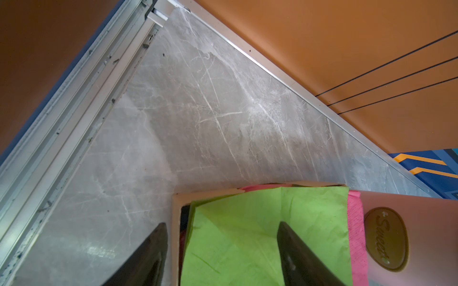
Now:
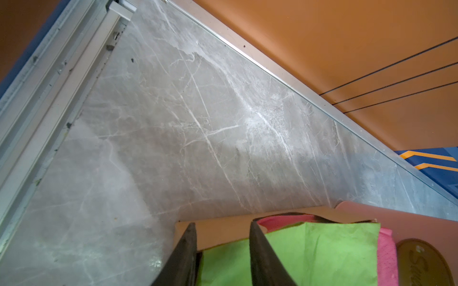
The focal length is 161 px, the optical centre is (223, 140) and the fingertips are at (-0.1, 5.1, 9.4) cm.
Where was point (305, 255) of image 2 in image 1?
[282, 213]
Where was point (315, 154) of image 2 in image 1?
[308, 143]
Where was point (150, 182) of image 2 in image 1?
[172, 147]
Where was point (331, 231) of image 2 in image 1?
[303, 193]
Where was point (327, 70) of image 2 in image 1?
[320, 72]
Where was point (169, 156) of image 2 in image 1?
[187, 129]
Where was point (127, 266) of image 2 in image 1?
[152, 206]
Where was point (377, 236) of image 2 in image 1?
[347, 198]
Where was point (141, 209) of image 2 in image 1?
[164, 165]
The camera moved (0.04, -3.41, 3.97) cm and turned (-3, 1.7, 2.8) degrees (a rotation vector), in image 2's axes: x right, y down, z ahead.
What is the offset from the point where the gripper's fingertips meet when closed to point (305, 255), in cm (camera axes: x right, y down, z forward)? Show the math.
In image 1: (282, 213)
Lens distortion: small
With the camera's turn undone = (282, 213) rotated by (3, -1.7, -2.8) degrees = (279, 200)
Shift in y = 200 - 255 = -55 px
Pixels from centre = 200 - 140 = 60 px
Depth = (focal length * move down - pixels from centre * move ahead) / shift = (161 * (-3.41) - 60 * 3.97) / (-55) = (-549.01 - 238.2) / (-55) = -787.21 / (-55) = 14.3 cm
Right of the camera ~ 7.4 cm
Down from the camera ~ 9.6 cm
From the fingertips = (right, down, depth) - fingertips = (7.4, 9.6, 14.3) - (-0.1, 5.1, 9.4) = (7.5, 4.5, 4.9) cm
Between the fingers? no
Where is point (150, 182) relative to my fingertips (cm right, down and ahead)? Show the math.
In image 1: (172, 147)
Lens distortion: small
With the camera's turn undone = (172, 147) rotated by (3, -1.7, -2.8) degrees = (167, 141)
Shift in y = 141 - 182 = -41 px
Pixels from centre = 141 - 140 = 1 px
Depth = (focal length * move down - pixels from centre * move ahead) / shift = (161 * (-3.41) - 1 * 3.97) / (-41) = (-549.01 - 3.97) / (-41) = -552.98 / (-41) = 13.5 cm
Right of the camera = (x - centre x) * depth / focal length = (150 - 223) * 13.5 / 161 = -6.1 cm
Down from the camera = (y - centre y) * depth / focal length = (182 - 140) * 13.5 / 161 = 3.5 cm
From the fingertips = (right, down, depth) - fingertips = (-6.1, 3.5, 13.5) - (-0.1, 5.1, 9.4) = (-6.0, -1.6, 4.1) cm
Between the fingers? no
